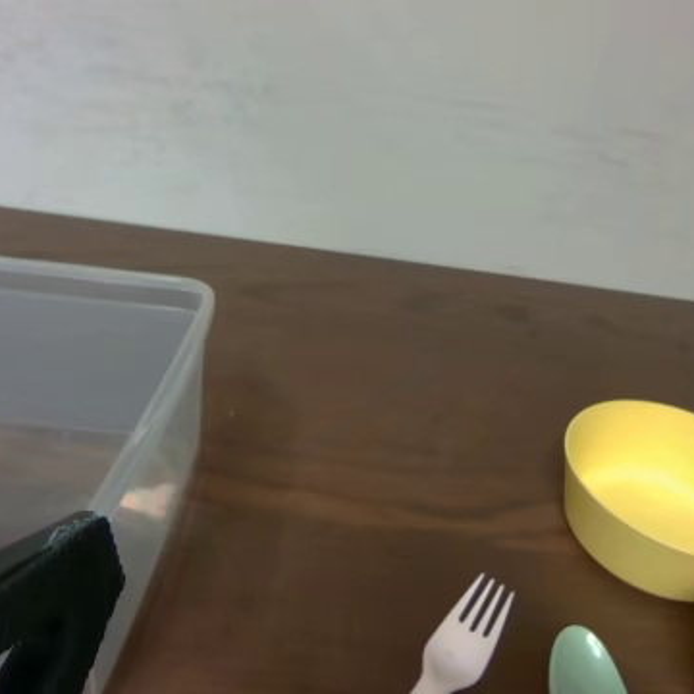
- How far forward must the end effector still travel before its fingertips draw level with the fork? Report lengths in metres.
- 0.121 meters
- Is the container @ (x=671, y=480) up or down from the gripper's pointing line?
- down
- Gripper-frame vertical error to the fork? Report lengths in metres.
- down: 0.160 meters
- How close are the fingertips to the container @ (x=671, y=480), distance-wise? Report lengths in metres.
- 0.330 meters
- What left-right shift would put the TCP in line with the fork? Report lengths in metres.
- right: 0.023 meters
